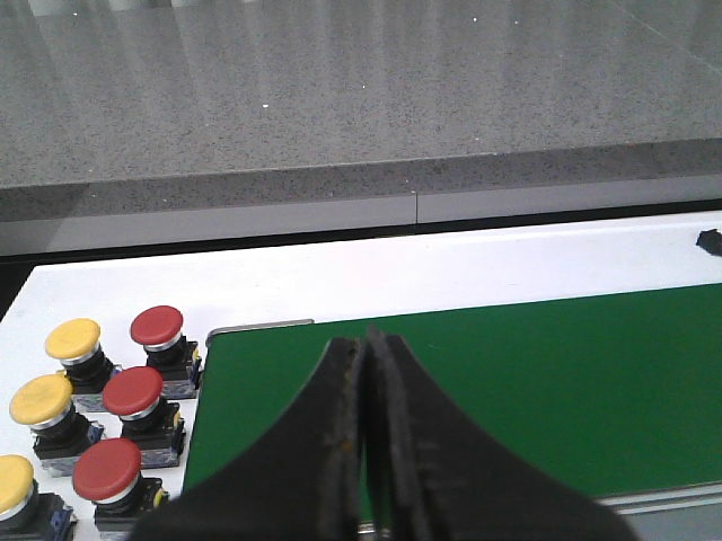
lens-to-pixel <79, 209> distance (centimeters): 56
lens-to-pixel <656, 88> distance (centimeters): 64
pixel <601, 342> depth value (centimeters): 38
depth to pixel <310, 236> (centimeters): 61
range to pixel <168, 358> (centimeters): 42
measured distance pixel <168, 358> to pixel <79, 209> (centimeters): 23
